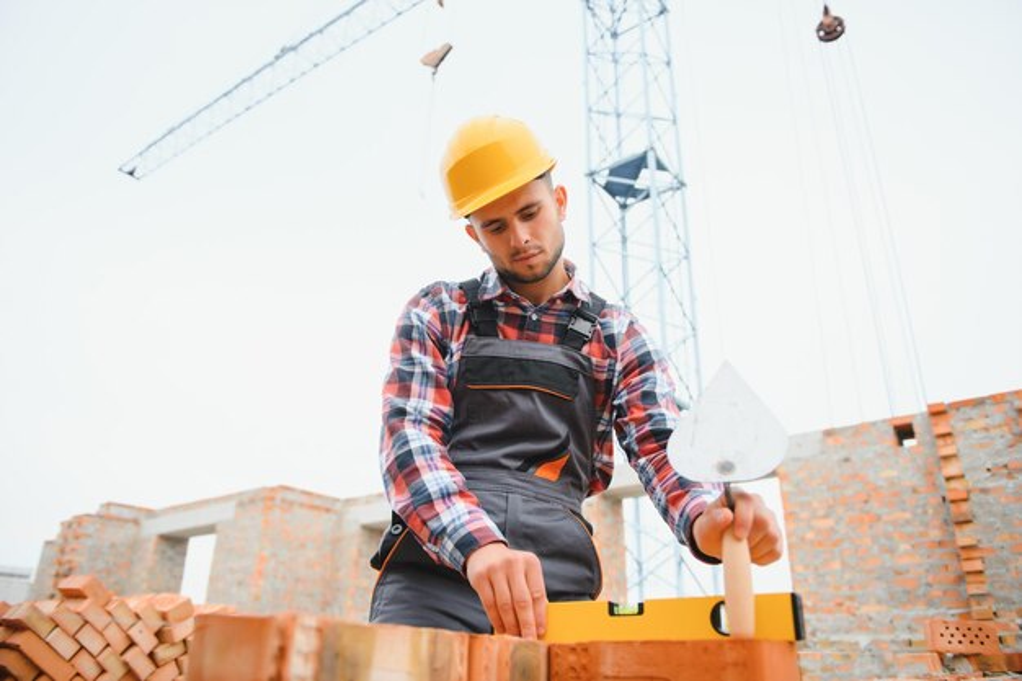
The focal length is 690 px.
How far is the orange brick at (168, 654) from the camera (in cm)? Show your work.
Endpoints: (151, 658), (185, 647)
Real size ≈ 12.0 cm
Size in pixels = √((185 - 151)² + (658 - 647)²) = 36 px
Distance = focal length · real size / size in pixels = 690 · 12.0 / 36 = 230.0 cm
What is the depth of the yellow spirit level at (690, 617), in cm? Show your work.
Endpoints: (546, 619), (802, 616)
Real size ≈ 28.5 cm
Size in pixels = √((802 - 546)² + (619 - 616)²) = 256 px
Distance = focal length · real size / size in pixels = 690 · 28.5 / 256 = 76.8 cm
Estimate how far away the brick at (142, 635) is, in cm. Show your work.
Endpoints: (132, 625), (153, 649)
Real size ≈ 10.4 cm
Size in pixels = √((153 - 132)² + (649 - 625)²) = 32 px
Distance = focal length · real size / size in pixels = 690 · 10.4 / 32 = 224.2 cm
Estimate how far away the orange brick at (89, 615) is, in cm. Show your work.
Endpoints: (65, 599), (104, 629)
Real size ≈ 14.8 cm
Size in pixels = √((104 - 65)² + (629 - 599)²) = 49 px
Distance = focal length · real size / size in pixels = 690 · 14.8 / 49 = 208.4 cm
